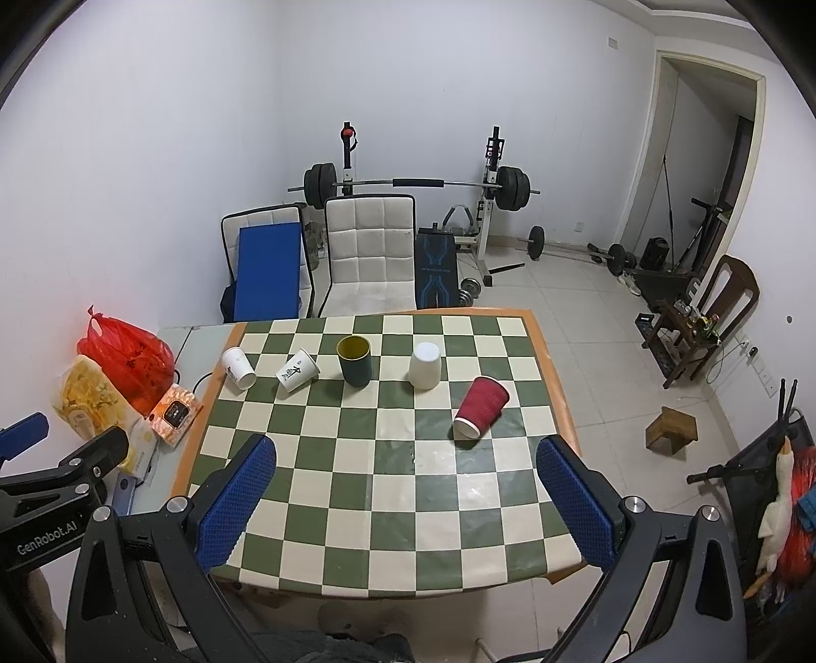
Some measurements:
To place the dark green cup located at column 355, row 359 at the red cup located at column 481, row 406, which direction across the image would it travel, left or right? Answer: Right.
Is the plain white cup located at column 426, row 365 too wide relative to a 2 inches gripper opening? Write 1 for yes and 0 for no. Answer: 1
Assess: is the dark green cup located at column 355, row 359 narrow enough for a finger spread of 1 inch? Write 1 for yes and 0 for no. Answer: 0
